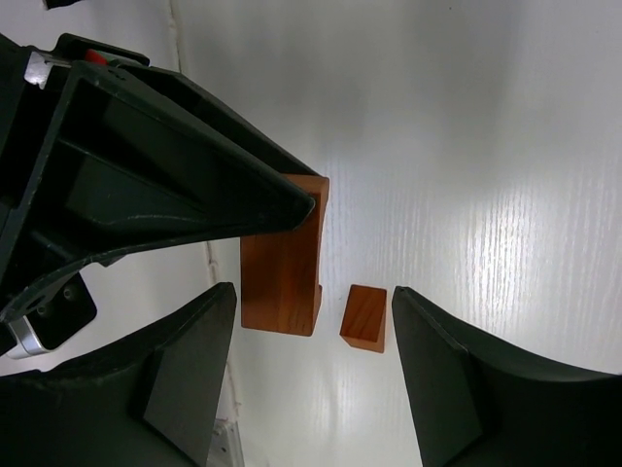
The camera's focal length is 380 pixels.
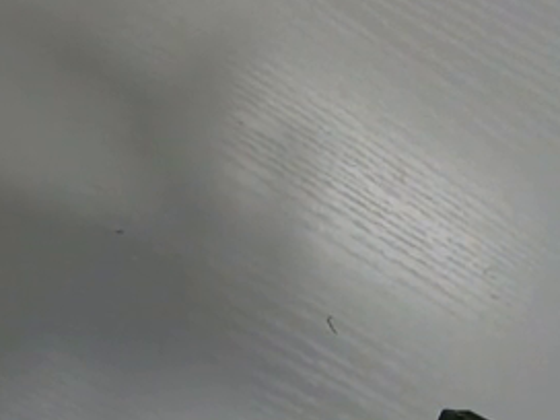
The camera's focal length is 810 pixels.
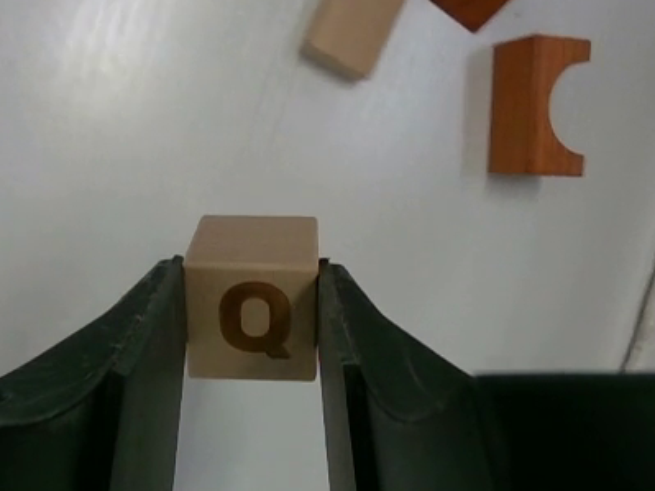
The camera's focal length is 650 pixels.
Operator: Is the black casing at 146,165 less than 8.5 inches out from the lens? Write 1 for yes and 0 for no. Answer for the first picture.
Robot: 1
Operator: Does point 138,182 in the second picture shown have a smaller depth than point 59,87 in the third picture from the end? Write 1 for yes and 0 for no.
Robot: 0
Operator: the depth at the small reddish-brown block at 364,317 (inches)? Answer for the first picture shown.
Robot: 11.5 inches
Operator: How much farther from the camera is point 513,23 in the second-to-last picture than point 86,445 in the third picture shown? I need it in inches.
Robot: 7.4 inches
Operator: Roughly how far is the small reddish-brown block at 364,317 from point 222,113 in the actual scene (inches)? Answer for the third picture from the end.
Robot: 7.4 inches
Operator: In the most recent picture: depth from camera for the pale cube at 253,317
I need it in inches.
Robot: 5.5 inches
